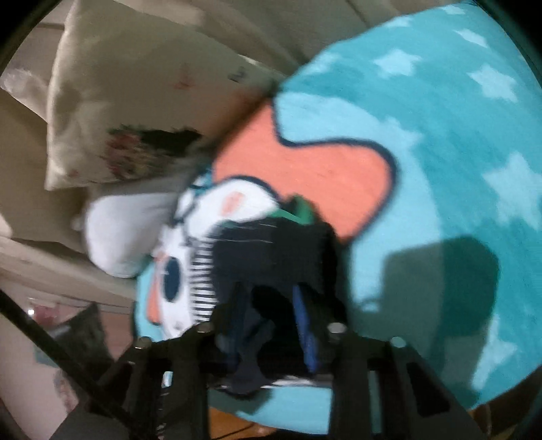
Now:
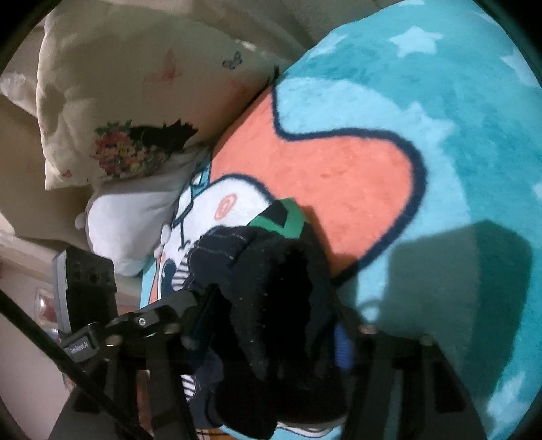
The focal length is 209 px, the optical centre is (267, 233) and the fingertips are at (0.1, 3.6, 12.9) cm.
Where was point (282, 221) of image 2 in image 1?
[295, 211]
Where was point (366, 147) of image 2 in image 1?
[353, 152]
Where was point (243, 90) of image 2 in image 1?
[244, 101]
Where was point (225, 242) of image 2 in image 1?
[256, 232]
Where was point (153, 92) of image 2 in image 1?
[168, 99]
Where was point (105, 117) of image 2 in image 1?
[119, 120]
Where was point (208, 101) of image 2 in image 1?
[214, 110]
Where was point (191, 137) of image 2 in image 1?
[193, 142]
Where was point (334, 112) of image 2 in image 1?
[327, 124]
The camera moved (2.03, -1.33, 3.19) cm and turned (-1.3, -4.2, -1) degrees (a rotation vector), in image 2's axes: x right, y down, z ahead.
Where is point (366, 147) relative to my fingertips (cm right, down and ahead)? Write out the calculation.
Match in image 1: (353, 152)
Lens distortion: too large to triangulate
Depth by eye ≈ 11.5 cm
Right of the camera ≈ 6.4 cm
Down from the camera ≈ -5.5 cm
From the fingertips = (right, down, depth) - fingertips = (6.4, -5.5, 11.5) - (0.1, 3.6, 12.9) = (6.3, -9.1, -1.4) cm
If I closed now, would that point be between the fingertips? no
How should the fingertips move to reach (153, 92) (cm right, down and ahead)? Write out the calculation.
Match in image 1: (168, 99)
Lens distortion: too large to triangulate
Depth by eye ≈ 16.3 cm
Right of the camera ≈ -12.3 cm
Down from the camera ≈ -15.3 cm
From the fingertips = (right, down, depth) - fingertips = (-12.3, -15.3, 16.3) - (0.1, 3.6, 12.9) = (-12.4, -18.9, 3.4) cm
If I closed now, would that point be between the fingertips? no
